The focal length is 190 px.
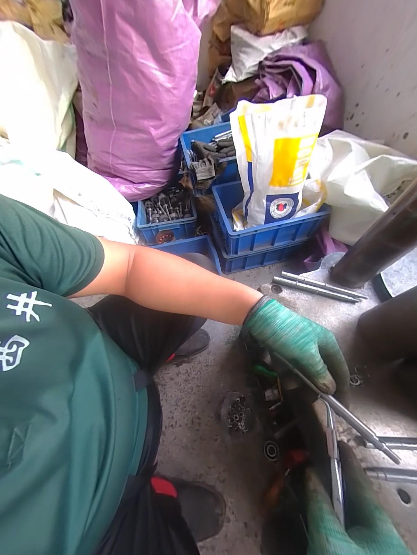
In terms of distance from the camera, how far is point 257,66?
856mm

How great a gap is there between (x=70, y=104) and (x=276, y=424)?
1668 millimetres

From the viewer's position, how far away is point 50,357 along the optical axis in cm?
21.7

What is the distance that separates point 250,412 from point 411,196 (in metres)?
0.701

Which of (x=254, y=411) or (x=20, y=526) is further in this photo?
(x=254, y=411)

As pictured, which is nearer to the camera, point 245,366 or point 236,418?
point 236,418

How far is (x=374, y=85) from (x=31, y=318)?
49.07 inches

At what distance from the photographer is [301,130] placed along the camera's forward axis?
50.6cm

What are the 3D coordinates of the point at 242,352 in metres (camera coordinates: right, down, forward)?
(0.134, 0.294, 0.754)

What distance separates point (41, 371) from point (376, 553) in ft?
1.129

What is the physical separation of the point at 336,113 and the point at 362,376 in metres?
1.077

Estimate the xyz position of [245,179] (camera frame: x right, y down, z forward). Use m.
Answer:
(0.137, -0.368, 0.719)

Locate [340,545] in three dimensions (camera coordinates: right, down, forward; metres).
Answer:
(0.111, 0.226, 0.162)

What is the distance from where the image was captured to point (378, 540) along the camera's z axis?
0.532ft

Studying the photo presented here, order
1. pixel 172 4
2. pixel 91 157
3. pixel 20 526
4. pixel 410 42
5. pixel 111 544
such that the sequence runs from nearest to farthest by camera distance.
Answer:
pixel 20 526 → pixel 111 544 → pixel 172 4 → pixel 410 42 → pixel 91 157

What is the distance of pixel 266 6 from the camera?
29.03 inches

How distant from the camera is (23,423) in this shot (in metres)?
0.180

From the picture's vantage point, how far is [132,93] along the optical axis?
654 mm

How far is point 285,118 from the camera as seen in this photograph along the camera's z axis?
49.3 centimetres

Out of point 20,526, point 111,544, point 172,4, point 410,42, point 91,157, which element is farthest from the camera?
point 91,157

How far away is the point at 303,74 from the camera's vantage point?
675mm

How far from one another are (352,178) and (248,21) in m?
0.927

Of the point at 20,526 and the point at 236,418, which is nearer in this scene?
the point at 20,526
